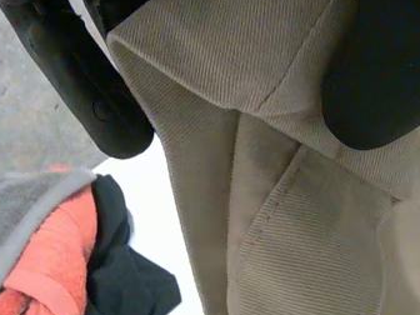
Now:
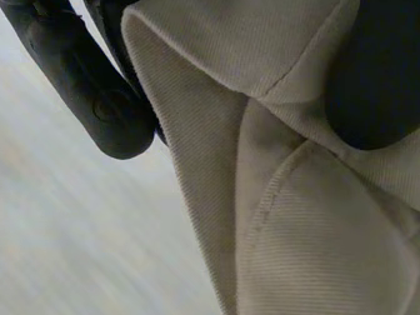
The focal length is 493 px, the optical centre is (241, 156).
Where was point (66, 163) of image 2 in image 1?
out of view
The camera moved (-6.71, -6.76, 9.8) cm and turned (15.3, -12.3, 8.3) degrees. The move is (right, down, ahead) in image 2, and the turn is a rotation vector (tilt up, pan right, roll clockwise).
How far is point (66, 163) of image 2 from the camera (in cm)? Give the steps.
Same point in image 1: out of view, so can't triangulate
Depth by eye: about 54.4 cm
